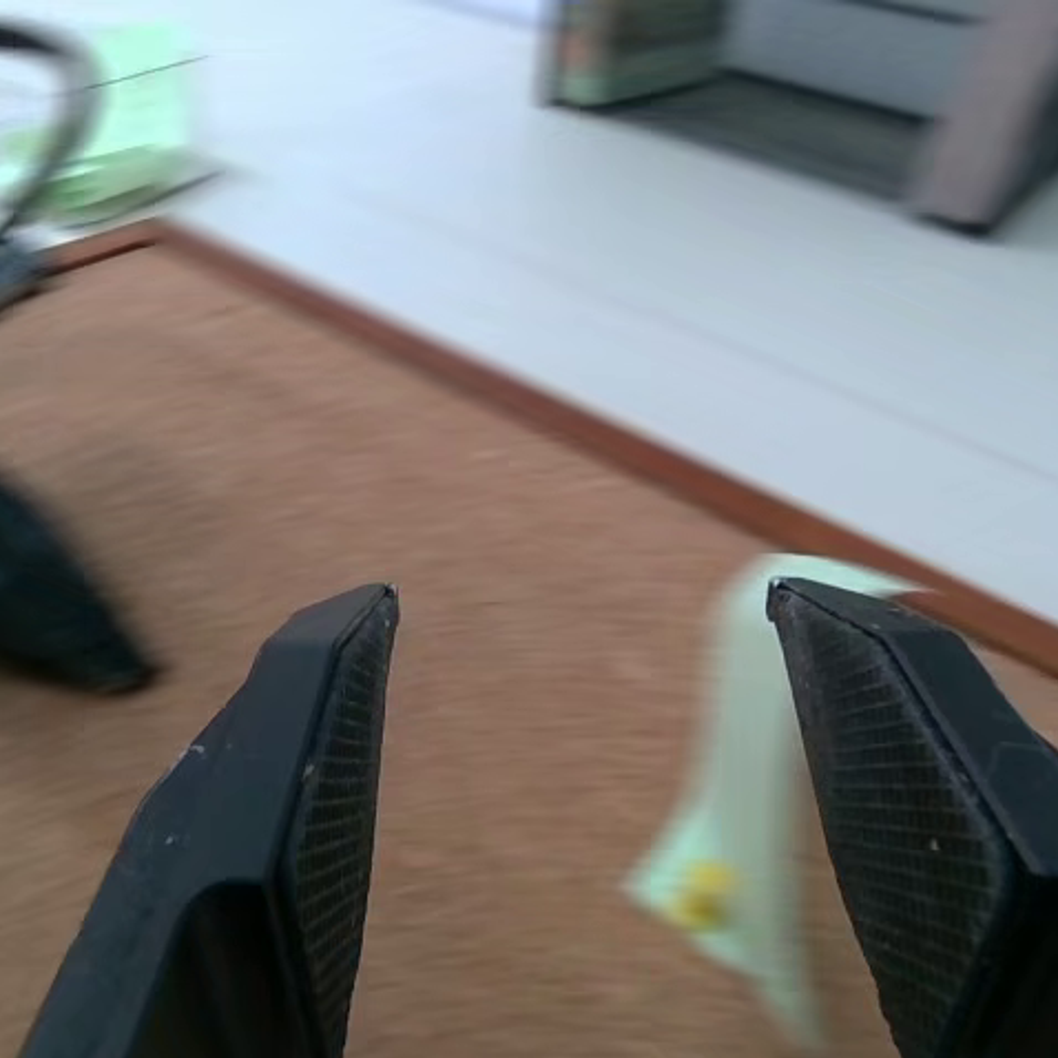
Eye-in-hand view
Operator: How wide is the yellowish pushpin at pixel 702,897 from the gripper's point of view? Reply in plain English.
Robot: About 1.0 cm across.
